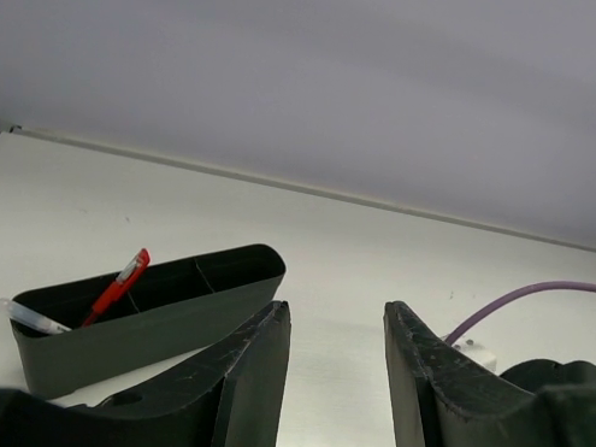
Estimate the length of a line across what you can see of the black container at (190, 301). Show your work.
Actual size ≈ 22.1 cm
Edges: (19, 349), (273, 294)
Size in pixels = √((273 − 19)² + (349 − 294)²) = 260 px
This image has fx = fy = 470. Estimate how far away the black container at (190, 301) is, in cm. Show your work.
Distance from the camera = focal length × actual size / size in pixels = 470 × 22.1 / 260 = 40.0 cm
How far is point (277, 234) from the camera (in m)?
0.675
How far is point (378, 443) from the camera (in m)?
0.492
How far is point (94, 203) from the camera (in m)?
0.595
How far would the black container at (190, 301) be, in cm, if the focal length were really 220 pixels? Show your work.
Distance from the camera = focal length × actual size / size in pixels = 220 × 22.1 / 260 = 18.7 cm
